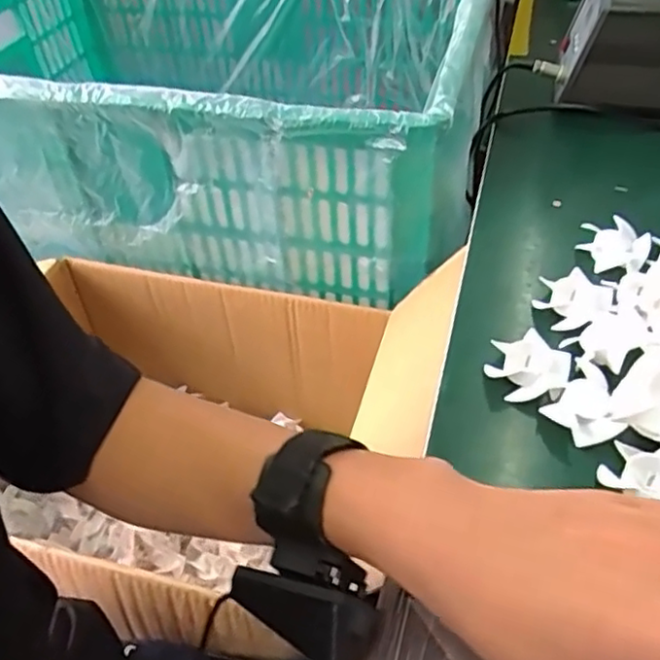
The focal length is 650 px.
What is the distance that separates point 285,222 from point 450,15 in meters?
0.459

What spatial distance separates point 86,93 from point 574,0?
0.636 m

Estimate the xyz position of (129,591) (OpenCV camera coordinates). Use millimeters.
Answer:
(-147, 191, 488)

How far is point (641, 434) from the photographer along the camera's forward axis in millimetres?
347

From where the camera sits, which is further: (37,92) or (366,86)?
(366,86)

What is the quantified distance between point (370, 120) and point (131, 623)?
436 millimetres

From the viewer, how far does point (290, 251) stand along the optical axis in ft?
2.196

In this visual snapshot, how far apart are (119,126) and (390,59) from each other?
481 mm

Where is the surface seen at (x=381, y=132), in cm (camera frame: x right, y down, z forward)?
(4.3, -16.4, 53.7)

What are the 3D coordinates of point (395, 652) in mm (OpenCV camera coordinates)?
(28, 139, 292)

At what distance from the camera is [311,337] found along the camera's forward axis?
0.697 m

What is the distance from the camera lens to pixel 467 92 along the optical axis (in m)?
0.560

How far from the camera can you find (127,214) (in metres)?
0.690

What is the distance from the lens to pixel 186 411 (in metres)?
0.337

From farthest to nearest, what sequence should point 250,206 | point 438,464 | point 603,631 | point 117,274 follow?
1. point 117,274
2. point 250,206
3. point 438,464
4. point 603,631

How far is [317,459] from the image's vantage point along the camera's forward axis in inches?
11.13

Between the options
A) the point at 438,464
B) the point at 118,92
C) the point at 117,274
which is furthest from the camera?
the point at 117,274

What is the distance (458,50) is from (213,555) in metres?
0.577

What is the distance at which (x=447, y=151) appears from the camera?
0.552 metres

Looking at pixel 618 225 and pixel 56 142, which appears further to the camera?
pixel 56 142

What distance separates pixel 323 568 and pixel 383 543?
0.039 m

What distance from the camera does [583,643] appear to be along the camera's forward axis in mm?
233

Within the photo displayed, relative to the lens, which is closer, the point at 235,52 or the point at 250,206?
the point at 250,206
